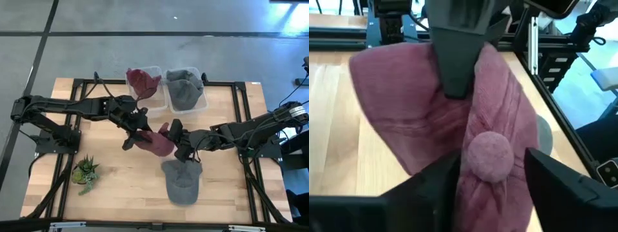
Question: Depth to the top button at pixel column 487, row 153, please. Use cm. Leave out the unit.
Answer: 9.2

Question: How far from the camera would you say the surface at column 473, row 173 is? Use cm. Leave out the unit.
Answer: 9.2

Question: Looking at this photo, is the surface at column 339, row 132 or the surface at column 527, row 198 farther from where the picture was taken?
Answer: surface at column 339, row 132

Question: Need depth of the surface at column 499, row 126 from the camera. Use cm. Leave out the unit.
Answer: 10.3

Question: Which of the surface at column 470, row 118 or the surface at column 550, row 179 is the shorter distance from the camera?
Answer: surface at column 550, row 179

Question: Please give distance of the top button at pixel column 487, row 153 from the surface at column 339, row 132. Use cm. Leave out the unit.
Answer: 36.8

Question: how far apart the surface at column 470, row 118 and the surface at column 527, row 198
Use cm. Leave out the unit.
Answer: 4.9

